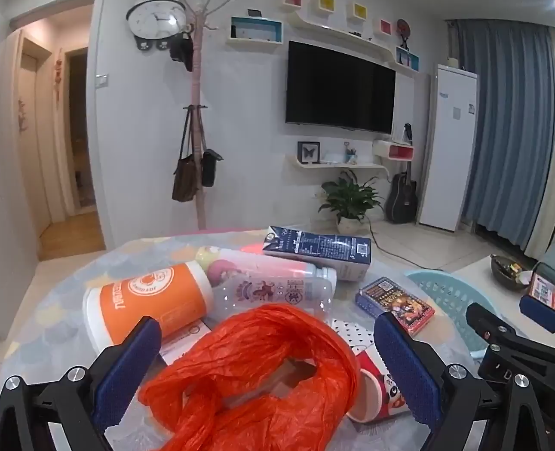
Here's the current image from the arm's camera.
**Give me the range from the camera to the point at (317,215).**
2240 millimeters

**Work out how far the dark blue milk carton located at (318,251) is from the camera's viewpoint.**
304 millimeters

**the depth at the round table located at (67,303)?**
267 millimeters

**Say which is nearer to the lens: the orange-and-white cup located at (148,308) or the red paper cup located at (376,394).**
the red paper cup

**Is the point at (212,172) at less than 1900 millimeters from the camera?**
yes

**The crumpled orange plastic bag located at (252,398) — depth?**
154 millimeters

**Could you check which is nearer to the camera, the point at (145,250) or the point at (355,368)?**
the point at (355,368)

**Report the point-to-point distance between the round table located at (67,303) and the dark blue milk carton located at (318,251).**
347 millimeters

